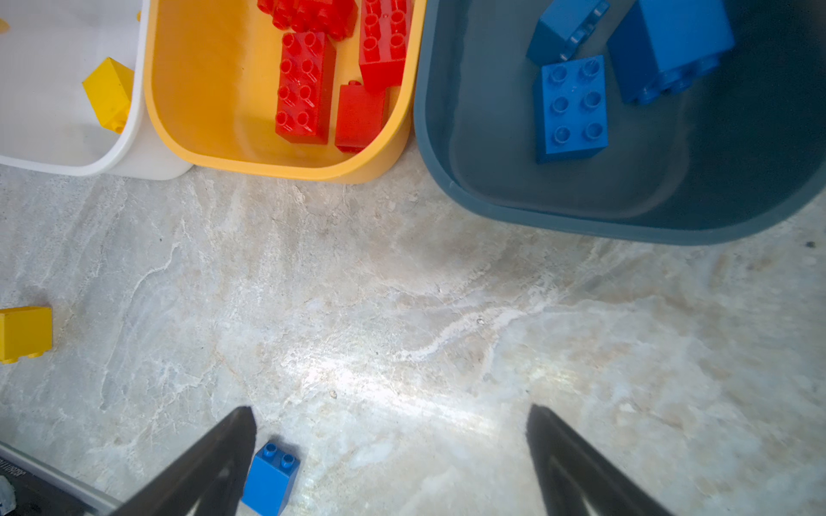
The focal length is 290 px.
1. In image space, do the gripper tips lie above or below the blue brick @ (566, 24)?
In the camera image, the gripper tips are below the blue brick @ (566, 24).
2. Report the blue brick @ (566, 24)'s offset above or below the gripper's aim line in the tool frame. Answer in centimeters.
The up/down offset of the blue brick @ (566, 24) from the tool axis, in the tool frame, is 12.2 centimeters up.
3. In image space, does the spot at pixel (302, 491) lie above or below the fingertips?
The spot at pixel (302, 491) appears below the fingertips in the picture.
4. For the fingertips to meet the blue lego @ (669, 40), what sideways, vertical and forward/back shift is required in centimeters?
Go 13.9 centimeters right, 11.3 centimeters up and 10.9 centimeters forward.
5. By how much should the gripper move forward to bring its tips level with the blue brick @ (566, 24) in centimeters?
Estimated 12.5 centimeters.
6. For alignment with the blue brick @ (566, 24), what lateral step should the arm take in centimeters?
9.4 centimeters right, roughly.
